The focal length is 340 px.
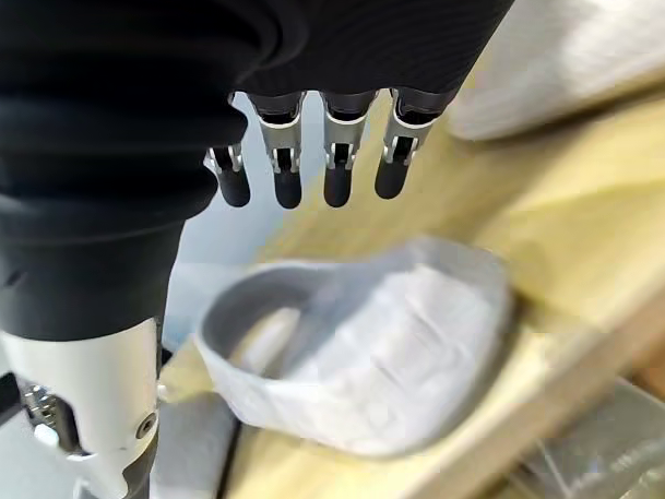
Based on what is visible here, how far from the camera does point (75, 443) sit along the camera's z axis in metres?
0.07

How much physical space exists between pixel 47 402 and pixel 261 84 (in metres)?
0.08

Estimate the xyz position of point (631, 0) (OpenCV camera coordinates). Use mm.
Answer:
(115, -96, 137)

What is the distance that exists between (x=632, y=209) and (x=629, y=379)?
3.84 inches

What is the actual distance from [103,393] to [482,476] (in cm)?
12.8

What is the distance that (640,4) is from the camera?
0.436ft

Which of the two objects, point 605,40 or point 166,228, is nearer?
point 166,228

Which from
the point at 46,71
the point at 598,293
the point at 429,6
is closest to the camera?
the point at 46,71

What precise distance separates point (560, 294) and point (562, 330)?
0.01 metres

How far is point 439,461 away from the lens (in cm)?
12.2

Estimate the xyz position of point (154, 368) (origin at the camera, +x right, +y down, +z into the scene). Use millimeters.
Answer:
(-43, 29, 81)

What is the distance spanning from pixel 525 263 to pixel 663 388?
94 millimetres

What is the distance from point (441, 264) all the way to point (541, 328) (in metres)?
0.04

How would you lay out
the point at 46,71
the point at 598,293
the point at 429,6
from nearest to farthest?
the point at 46,71
the point at 429,6
the point at 598,293

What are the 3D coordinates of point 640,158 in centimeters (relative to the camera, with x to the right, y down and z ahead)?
(11.7, -3.4, 13.7)

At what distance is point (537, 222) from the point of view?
6.19 inches

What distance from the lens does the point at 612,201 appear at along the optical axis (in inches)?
5.33

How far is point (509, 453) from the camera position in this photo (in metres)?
0.12

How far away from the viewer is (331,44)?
0.07 meters

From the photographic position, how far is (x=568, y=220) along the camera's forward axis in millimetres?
145

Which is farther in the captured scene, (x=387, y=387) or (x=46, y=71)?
(x=387, y=387)

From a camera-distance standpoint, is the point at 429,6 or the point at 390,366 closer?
the point at 429,6

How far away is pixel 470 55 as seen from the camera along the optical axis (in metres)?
0.08
